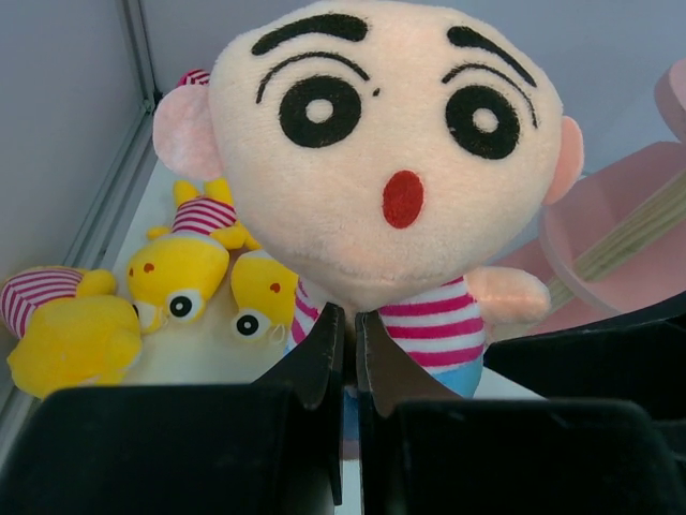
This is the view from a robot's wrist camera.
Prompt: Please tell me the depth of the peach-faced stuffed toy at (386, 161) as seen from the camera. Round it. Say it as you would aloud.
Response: eleven centimetres

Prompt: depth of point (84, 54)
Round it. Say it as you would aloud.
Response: fifty-three centimetres

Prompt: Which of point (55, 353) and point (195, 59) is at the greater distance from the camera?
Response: point (195, 59)

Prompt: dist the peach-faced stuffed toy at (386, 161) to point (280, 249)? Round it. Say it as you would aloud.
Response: four centimetres

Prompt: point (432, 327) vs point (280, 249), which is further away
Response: point (432, 327)

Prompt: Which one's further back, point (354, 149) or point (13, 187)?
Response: point (13, 187)

